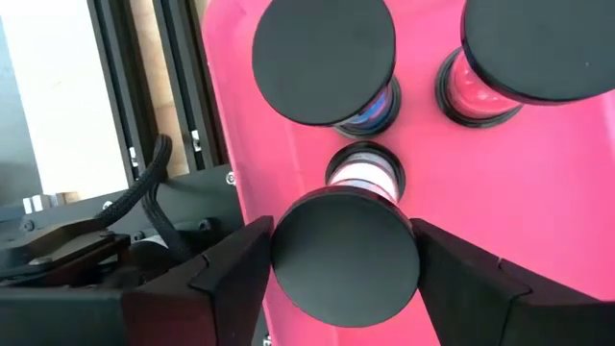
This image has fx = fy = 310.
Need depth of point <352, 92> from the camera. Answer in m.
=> About 0.094 m
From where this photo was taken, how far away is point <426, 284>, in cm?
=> About 9.0 cm
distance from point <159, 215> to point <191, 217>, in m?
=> About 0.030 m
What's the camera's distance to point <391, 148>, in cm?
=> About 18.7 cm
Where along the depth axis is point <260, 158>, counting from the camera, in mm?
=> About 183 mm
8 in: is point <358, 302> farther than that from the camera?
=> Nope
